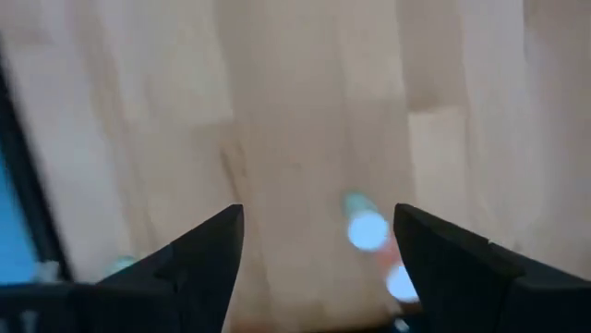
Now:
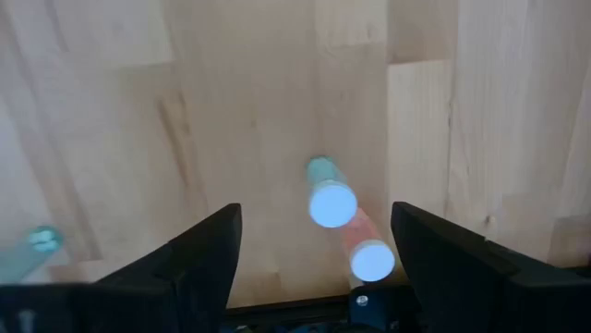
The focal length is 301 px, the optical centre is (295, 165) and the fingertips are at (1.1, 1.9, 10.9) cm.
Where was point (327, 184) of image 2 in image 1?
[363, 213]
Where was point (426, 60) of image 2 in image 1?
[441, 107]
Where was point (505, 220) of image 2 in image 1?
[533, 246]
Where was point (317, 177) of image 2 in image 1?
[353, 209]
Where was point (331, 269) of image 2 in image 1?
[369, 298]
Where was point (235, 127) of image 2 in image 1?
[283, 170]
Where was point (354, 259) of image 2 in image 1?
[389, 280]
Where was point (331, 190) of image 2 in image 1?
[366, 217]
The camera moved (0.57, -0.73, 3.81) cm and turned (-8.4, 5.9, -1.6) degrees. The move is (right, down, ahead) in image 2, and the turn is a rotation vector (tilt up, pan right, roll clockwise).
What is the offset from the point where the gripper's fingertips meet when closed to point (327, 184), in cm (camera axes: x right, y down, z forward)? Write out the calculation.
Match in image 1: (363, 213)
Lens distortion: small
Corrected for the turn = (363, 213) rotated by (8.4, -5.9, 1.6) degrees = (330, 169)
Shift in y = 169 - 184 = -15 px
Pixels from centre = 169 - 165 = 4 px
Depth = (focal length * move down - pixels from centre * move ahead) / shift = (301 * (-0.73) - 4 * 3.81) / (-15) = (-219.73 - 15.24) / (-15) = -234.97 / (-15) = 15.7 cm
Right of the camera = (x - centre x) * depth / focal length = (327 - 295) * 15.7 / 301 = 1.7 cm
Down from the camera = (y - centre y) * depth / focal length = (184 - 165) * 15.7 / 301 = 1.0 cm
From the fingertips = (right, down, depth) - fingertips = (1.7, 1.0, 15.7) - (1.1, 1.9, 10.9) = (0.6, -0.9, 4.8) cm
Between the fingers? no
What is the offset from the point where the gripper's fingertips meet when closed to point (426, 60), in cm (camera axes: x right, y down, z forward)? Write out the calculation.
Match in image 1: (441, 107)
Lens distortion: small, but there's too little parallax to triangulate reliably
Depth by eye ≈ 19.8 cm
Right of the camera = (x - centre x) * depth / focal length = (426 - 295) * 19.8 / 301 = 8.6 cm
Down from the camera = (y - centre y) * depth / focal length = (60 - 165) * 19.8 / 301 = -6.9 cm
From the fingertips = (right, down, depth) - fingertips = (8.6, -6.9, 19.8) - (1.1, 1.9, 10.9) = (7.5, -8.8, 8.9) cm
Between the fingers? no
